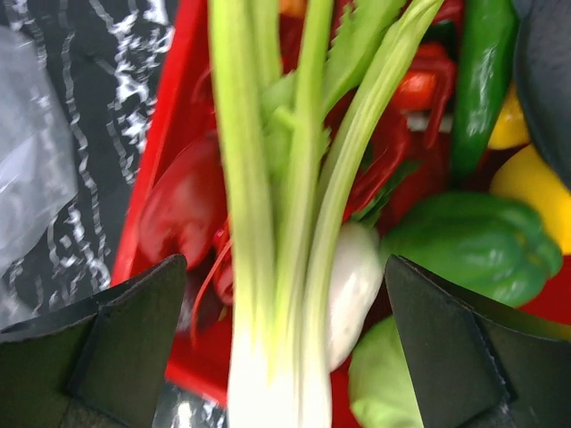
- Which one is closer to the fingertips here, the pale green vegetable seen at (384, 382) or the green pepper seen at (473, 241)?
(1) the pale green vegetable
(2) the green pepper
- (2) the green pepper
- What's the camera's distance to the leek seen at (268, 267)?
(1) 31.1 centimetres
(2) 8.0 centimetres
(3) 15.8 centimetres
- (3) 15.8 centimetres
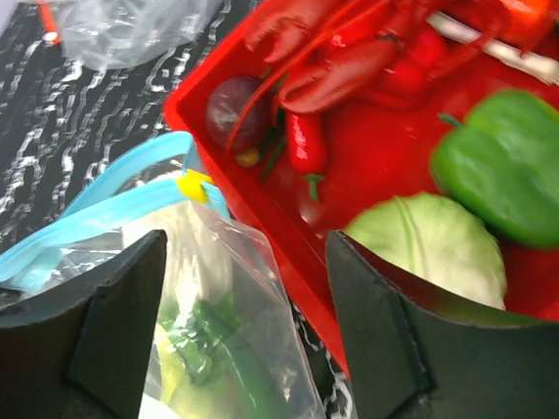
- Which one is closer to the fingertips here, the yellow slider seen at (193, 185) or the red lobster seen at (348, 73)?
(1) the red lobster
(2) the yellow slider
- (2) the yellow slider
- What's the camera's distance to the zipper seen at (80, 224)?
(1) 15.3 centimetres
(2) 43.8 centimetres
(3) 9.1 centimetres
(4) 25.9 centimetres
- (1) 15.3 centimetres
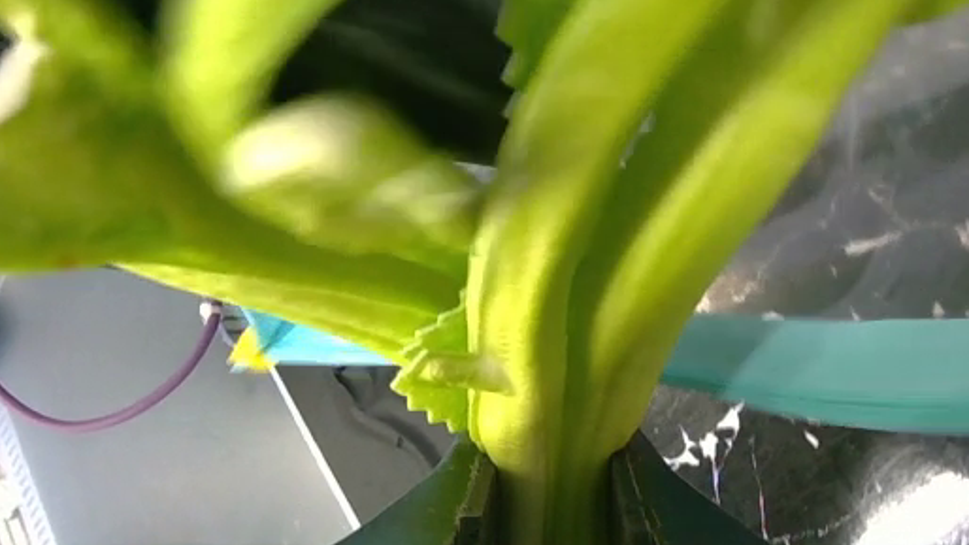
- What's the camera's distance to the green leaves seen at (577, 246)?
(1) 9.9 centimetres
(2) 18.9 centimetres
- (1) 9.9 centimetres
